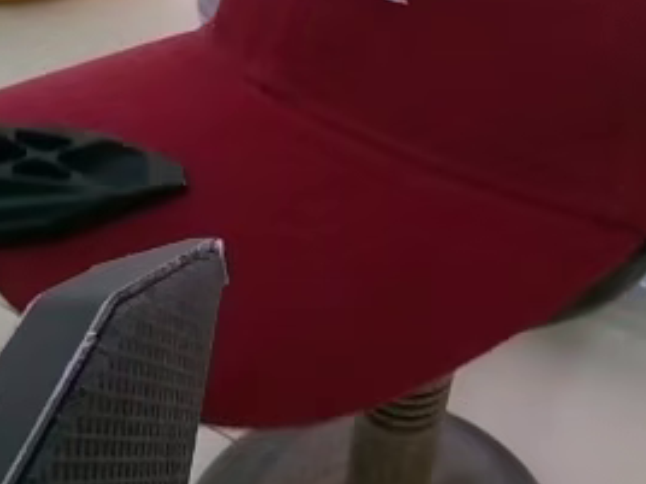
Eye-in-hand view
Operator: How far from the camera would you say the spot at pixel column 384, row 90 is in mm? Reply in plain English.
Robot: That's 224 mm.
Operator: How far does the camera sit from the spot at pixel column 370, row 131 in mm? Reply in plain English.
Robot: It's about 225 mm away.
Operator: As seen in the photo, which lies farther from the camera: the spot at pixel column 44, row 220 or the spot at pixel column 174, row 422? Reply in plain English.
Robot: The spot at pixel column 44, row 220, by depth.
